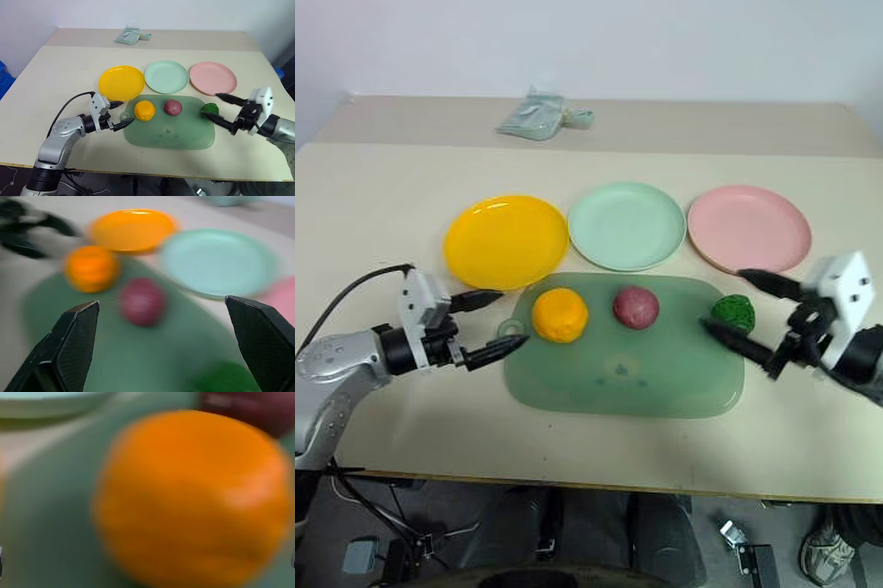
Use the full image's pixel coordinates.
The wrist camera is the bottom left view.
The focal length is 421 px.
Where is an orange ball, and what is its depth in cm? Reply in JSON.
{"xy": [196, 503], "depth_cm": 13.4}
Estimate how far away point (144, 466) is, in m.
0.141
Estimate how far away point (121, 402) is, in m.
0.276
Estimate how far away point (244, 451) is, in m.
0.147
